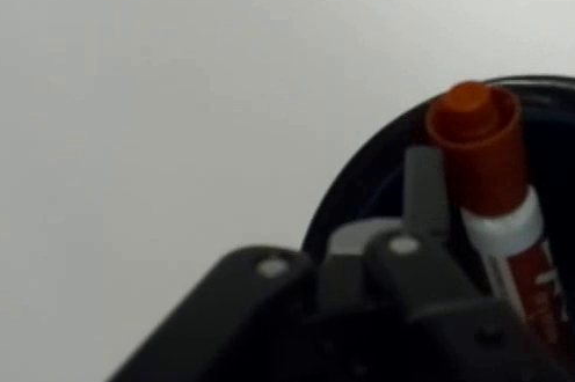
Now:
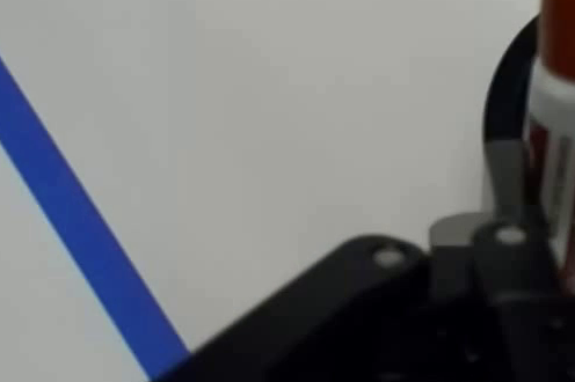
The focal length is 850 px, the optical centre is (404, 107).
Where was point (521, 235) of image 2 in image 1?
on the gripper
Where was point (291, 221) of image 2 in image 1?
out of view
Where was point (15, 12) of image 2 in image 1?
out of view
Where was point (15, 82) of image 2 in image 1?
out of view
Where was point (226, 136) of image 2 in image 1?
out of view
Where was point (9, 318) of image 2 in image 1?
out of view
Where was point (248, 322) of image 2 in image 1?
on the gripper
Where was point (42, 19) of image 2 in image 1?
out of view
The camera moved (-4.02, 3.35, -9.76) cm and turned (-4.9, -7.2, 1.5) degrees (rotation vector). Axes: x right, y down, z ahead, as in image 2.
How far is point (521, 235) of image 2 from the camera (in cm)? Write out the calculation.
In image 1: it moves with the camera, so can't triangulate
Estimated depth ≈ 12.7 cm
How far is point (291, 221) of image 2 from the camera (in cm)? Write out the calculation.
In image 1: out of view, so can't triangulate
Estimated depth ≈ 38.4 cm
